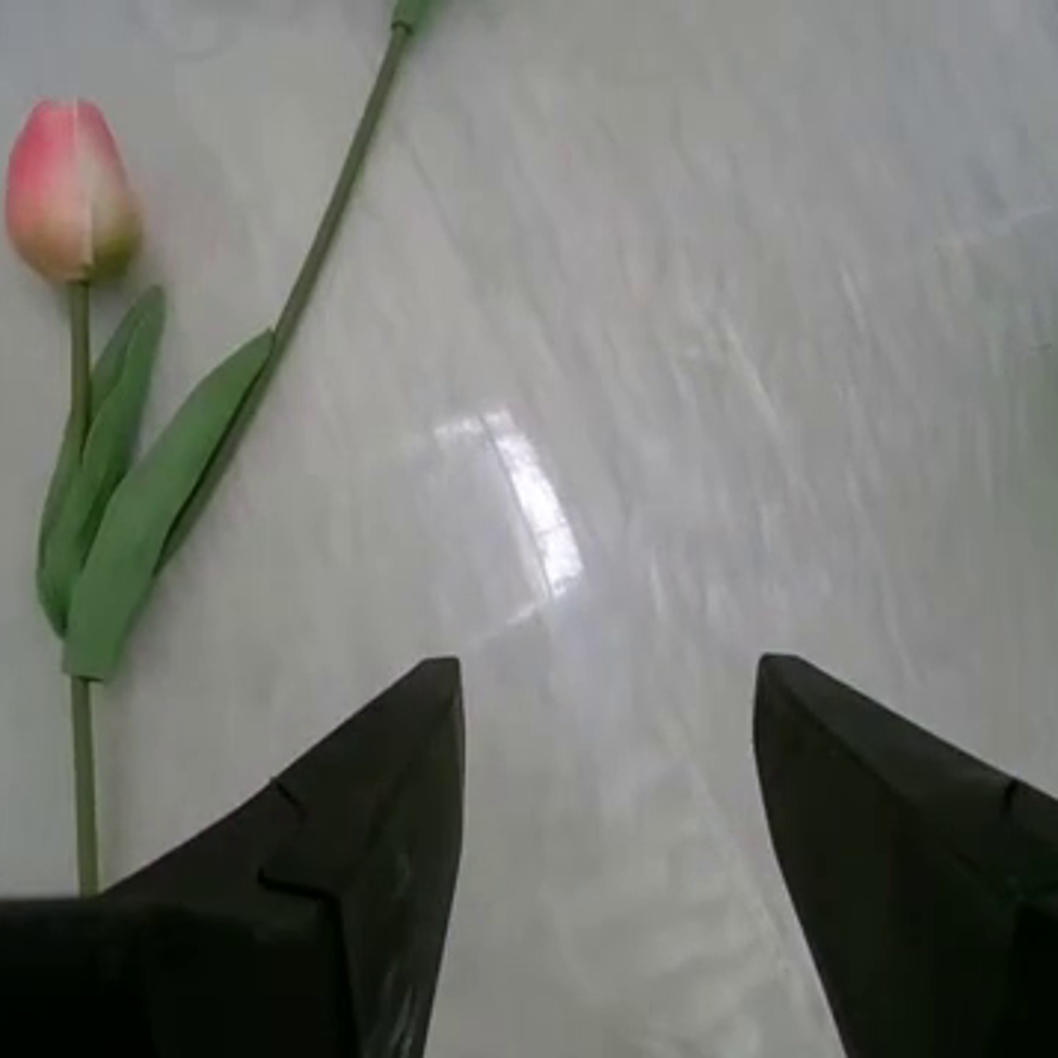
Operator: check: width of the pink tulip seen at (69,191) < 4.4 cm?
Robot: yep
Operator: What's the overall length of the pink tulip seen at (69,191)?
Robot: I'd put the pink tulip seen at (69,191) at 4.5 cm.
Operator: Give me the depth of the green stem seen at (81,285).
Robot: 25.5 cm or so.
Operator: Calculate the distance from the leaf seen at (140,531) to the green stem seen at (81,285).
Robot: Roughly 7.1 cm in a straight line.
